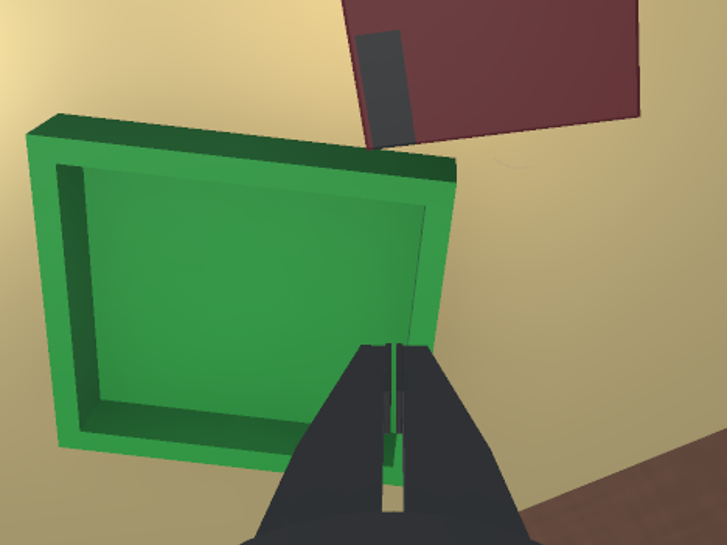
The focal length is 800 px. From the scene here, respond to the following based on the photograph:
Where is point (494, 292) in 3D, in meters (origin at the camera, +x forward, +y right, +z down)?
(0.239, 0.040, 0.006)

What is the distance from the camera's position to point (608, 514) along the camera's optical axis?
0.275 m

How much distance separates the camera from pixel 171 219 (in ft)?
0.768

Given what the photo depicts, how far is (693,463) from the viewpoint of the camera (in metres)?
0.262

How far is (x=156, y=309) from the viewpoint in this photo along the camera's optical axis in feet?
0.817

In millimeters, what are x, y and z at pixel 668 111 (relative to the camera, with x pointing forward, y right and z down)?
(209, 82, -43)

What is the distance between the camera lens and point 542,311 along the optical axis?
240 mm

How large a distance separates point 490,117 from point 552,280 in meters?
0.088

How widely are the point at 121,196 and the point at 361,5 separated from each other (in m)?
0.110

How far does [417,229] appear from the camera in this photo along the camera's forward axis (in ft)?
0.749

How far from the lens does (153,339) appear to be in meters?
0.254

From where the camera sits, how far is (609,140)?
21.4 centimetres
